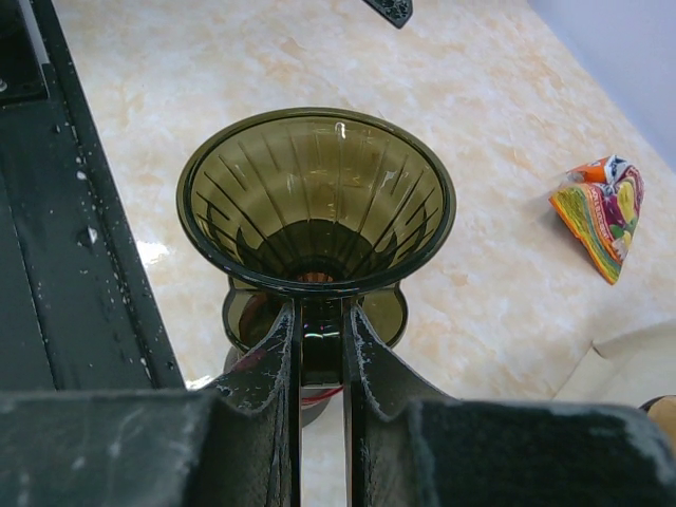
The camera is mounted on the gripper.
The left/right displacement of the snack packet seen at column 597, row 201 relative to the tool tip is 11.1 inches right.
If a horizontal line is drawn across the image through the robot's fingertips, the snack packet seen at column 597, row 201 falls above it.
